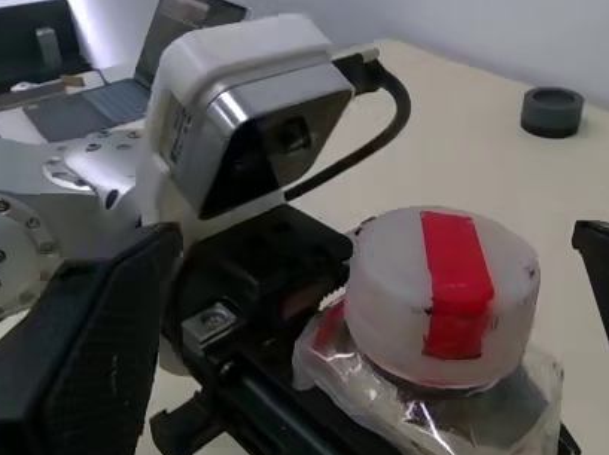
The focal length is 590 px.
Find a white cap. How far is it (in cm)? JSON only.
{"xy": [442, 281], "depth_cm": 9.8}
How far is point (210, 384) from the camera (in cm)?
14.6
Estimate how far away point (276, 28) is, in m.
0.145
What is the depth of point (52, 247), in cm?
21.0
